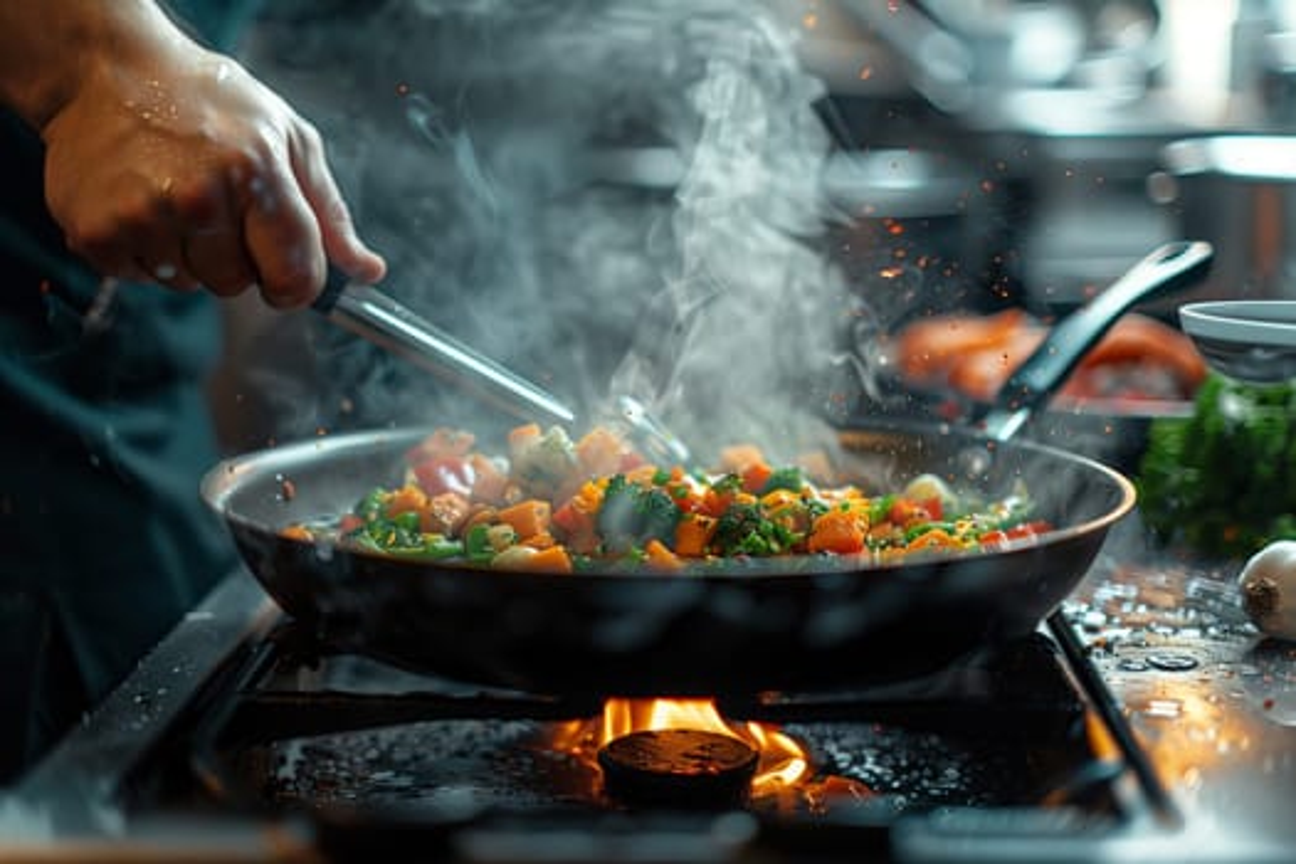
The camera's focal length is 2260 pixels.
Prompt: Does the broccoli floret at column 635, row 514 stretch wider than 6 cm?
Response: nope

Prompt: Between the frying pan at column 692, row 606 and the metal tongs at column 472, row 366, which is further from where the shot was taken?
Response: metal tongs

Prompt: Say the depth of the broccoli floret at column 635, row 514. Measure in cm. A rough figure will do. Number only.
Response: 74

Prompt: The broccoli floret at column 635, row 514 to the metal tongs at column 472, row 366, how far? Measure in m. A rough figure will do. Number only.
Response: 0.10

